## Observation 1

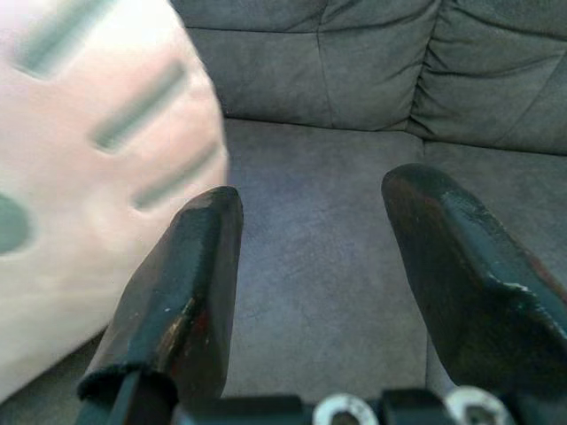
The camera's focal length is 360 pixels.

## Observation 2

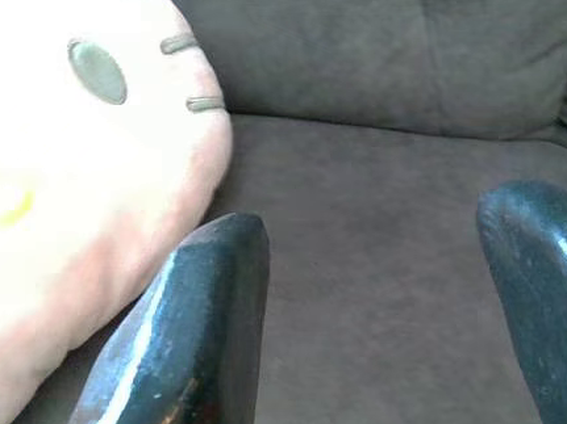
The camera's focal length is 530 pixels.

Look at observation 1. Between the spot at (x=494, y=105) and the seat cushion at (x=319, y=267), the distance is 31 centimetres.
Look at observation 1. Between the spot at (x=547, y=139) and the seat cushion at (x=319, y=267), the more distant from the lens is the spot at (x=547, y=139).
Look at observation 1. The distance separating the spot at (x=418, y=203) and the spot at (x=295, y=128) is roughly 45 centimetres.
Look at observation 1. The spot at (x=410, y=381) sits 30 centimetres from the camera.
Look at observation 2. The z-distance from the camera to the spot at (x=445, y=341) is 35 centimetres.
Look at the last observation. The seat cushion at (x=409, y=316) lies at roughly 36 centimetres from the camera.
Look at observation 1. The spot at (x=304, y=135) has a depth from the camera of 50 centimetres.
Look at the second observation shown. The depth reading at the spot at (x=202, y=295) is 6 centimetres.
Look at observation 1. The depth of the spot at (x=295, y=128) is 51 centimetres.
